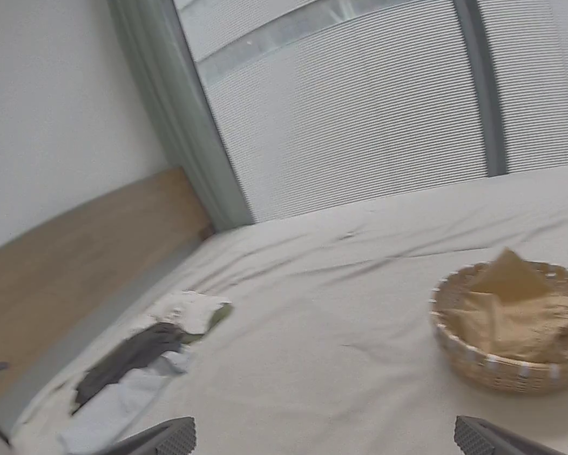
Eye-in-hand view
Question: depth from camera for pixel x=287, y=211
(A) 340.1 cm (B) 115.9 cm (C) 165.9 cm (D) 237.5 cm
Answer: C

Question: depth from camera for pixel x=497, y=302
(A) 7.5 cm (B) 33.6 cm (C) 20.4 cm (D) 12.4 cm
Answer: B

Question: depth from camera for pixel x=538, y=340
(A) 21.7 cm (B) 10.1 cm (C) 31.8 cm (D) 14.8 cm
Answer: A

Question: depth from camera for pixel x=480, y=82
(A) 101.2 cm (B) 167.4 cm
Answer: A

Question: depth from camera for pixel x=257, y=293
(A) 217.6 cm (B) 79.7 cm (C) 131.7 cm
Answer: B

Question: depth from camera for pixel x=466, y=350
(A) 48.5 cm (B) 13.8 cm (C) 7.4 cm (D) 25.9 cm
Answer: D

